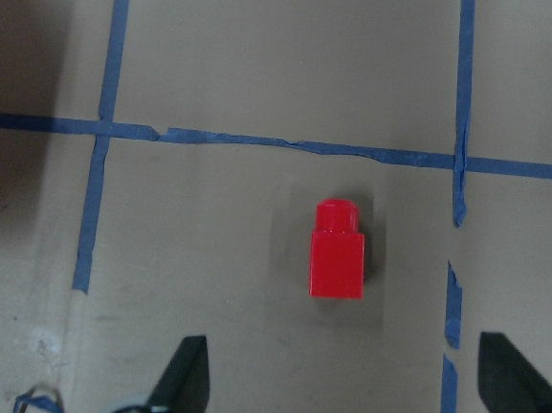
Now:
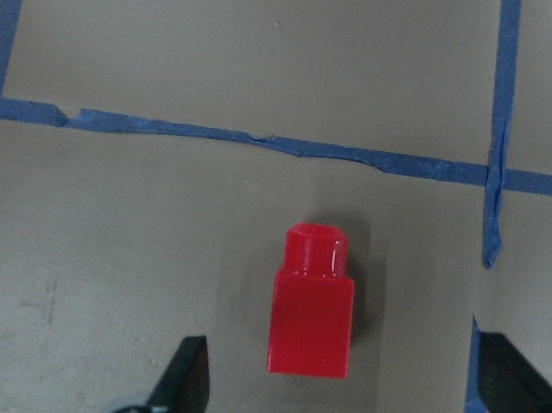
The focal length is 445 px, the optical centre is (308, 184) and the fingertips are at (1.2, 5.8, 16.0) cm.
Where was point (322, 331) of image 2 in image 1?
[344, 268]
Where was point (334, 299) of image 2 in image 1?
[351, 247]
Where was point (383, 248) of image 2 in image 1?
[382, 216]
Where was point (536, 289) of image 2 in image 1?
[492, 240]
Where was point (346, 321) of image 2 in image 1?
[360, 261]
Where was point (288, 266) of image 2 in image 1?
[319, 227]
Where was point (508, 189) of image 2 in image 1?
[469, 171]
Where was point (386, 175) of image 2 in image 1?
[382, 165]
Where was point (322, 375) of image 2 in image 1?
[346, 297]
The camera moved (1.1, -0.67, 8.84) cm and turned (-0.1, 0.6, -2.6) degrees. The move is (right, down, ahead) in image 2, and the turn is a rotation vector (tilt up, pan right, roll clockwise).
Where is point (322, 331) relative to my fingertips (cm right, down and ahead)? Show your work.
Same point in image 1: (344, 268)
Lens distortion: small
Corrected for the turn = (344, 268) rotated by (0.1, -0.6, 2.6) degrees = (335, 269)
Disparity in y = 269 - 331 = -62 px
Pixels from centre = 269 - 184 = 85 px
Depth = (focal length * move down - pixels from centre * move ahead) / disparity = (445 * (-0.67) - 85 * 8.84) / (-62) = (-298.15 - 751.4) / (-62) = -1049.55 / (-62) = 16.9 cm
Right of the camera = (x - centre x) * depth / focal length = (322 - 308) * 16.9 / 445 = 0.5 cm
Down from the camera = (y - centre y) * depth / focal length = (331 - 184) * 16.9 / 445 = 5.6 cm
Offset = (right, down, depth) - fingertips = (0.5, 5.6, 16.9) - (1.2, 5.8, 16.0) = (-0.7, -0.2, 0.9) cm
If I closed now, would that point be between the fingertips? maybe
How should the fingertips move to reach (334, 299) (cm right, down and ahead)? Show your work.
Same point in image 1: (351, 247)
Lens distortion: small
Corrected for the turn = (351, 247) rotated by (0.1, -0.6, 2.6) degrees = (343, 248)
Disparity in y = 248 - 299 = -51 px
Pixels from centre = 248 - 184 = 64 px
Depth = (focal length * move down - pixels from centre * move ahead) / disparity = (445 * (-0.67) - 64 * 8.84) / (-51) = (-298.15 - 565.76) / (-51) = -863.91 / (-51) = 16.9 cm
Right of the camera = (x - centre x) * depth / focal length = (334 - 308) * 16.9 / 445 = 1.0 cm
Down from the camera = (y - centre y) * depth / focal length = (299 - 184) * 16.9 / 445 = 4.4 cm
Offset = (right, down, depth) - fingertips = (1.0, 4.4, 16.9) - (1.2, 5.8, 16.0) = (-0.2, -1.4, 0.9) cm
If I closed now, would that point be between the fingertips? maybe
